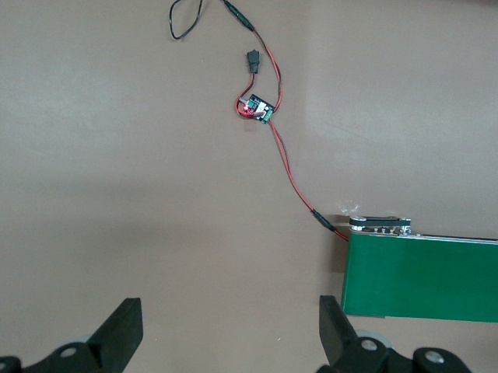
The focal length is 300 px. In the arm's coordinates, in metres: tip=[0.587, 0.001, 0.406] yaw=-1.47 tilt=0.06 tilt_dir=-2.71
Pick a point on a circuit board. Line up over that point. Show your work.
Circuit board: at (257, 109)
Going straight down, the gripper lands at: (241, 191)
Offset right in the picture ≈ 0.030 m
Offset up in the picture ≈ 0.152 m
Picture right, in the arm's axes = (cos(yaw), sin(yaw)) = (cos(-1.47), sin(-1.47)) = (0.101, -0.995)
Picture up, in the arm's axes = (-sin(yaw), cos(yaw)) = (0.995, 0.101)
Move = offset right * picture right + offset up * picture up = 0.030 * (0.101, -0.995) + 0.152 * (0.995, 0.101) = (0.154, -0.014) m
Target = tip + move = (0.587, 0.001) + (0.154, -0.014) = (0.741, -0.013) m
Length of the move = sqrt(0.154^2 + (-0.014)^2) = 0.155 m
Lined up already (within 0.02 m)? 0.155 >= 0.02, so no
